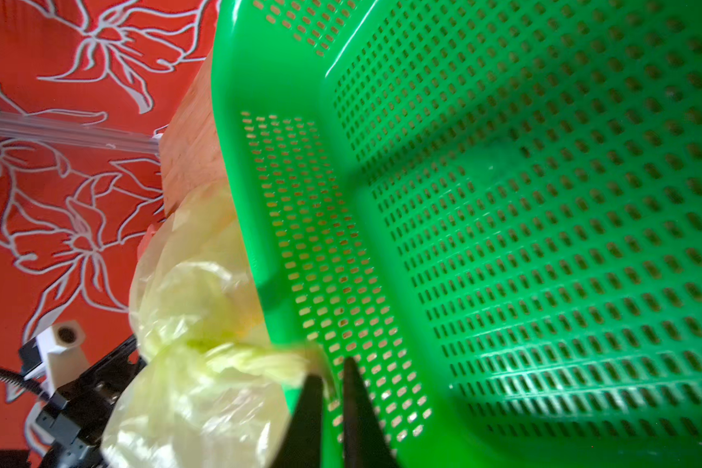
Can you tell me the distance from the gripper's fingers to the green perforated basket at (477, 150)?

approx. 14.8 cm

